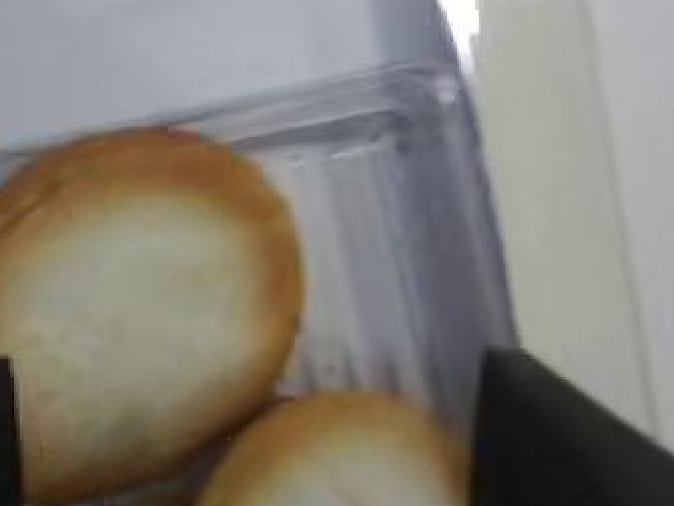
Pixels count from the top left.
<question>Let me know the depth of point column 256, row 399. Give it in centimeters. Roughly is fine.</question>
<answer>24</answer>
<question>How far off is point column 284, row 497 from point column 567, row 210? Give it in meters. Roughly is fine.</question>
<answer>0.11</answer>
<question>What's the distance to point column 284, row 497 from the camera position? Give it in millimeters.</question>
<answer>226</answer>
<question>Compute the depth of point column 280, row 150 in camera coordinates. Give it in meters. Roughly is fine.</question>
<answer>0.27</answer>
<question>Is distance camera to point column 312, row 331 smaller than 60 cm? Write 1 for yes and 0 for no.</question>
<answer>1</answer>
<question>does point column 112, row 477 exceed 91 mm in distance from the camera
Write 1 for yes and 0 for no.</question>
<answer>1</answer>
